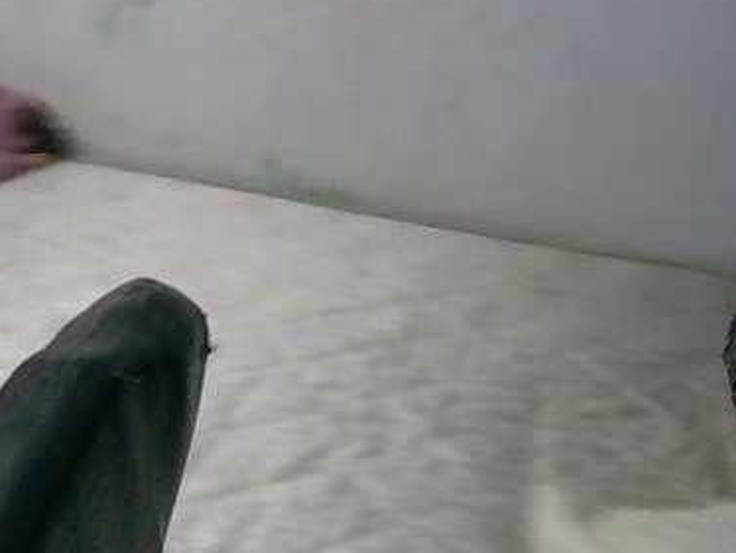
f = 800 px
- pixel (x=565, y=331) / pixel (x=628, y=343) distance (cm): 8.1
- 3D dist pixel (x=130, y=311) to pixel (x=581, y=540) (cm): 52.7
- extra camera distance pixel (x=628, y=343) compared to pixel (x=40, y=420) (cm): 95.4
